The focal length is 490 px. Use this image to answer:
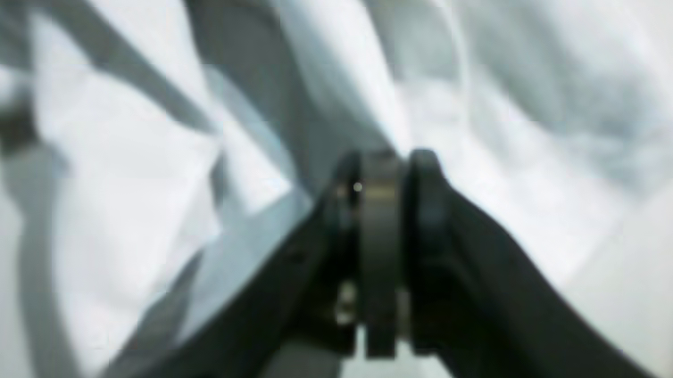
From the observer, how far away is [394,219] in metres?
0.092

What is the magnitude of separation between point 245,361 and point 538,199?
3.98 inches

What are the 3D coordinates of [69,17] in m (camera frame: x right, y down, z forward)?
(-0.055, -0.035, 0.111)

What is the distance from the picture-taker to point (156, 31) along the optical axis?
11.1cm

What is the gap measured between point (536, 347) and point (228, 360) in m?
0.039

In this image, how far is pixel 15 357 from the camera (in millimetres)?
117

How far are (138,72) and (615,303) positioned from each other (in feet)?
0.486

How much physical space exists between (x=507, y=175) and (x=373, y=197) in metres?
0.057

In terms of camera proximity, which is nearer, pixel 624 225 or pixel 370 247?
pixel 370 247

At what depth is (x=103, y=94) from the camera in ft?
0.370

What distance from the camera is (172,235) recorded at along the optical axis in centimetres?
11.2

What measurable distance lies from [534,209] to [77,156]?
11.3 cm

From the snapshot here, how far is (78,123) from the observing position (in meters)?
0.111

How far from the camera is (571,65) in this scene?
12.9cm

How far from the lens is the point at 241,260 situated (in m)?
0.119

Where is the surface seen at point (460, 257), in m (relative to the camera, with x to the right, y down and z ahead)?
(0.021, 0.012, 0.082)

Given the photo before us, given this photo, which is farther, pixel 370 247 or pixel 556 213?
pixel 556 213

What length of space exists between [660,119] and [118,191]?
0.471 feet

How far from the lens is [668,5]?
0.536 ft

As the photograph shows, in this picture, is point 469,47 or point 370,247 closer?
point 370,247

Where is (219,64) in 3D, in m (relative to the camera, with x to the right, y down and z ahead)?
(-0.028, -0.030, 0.124)
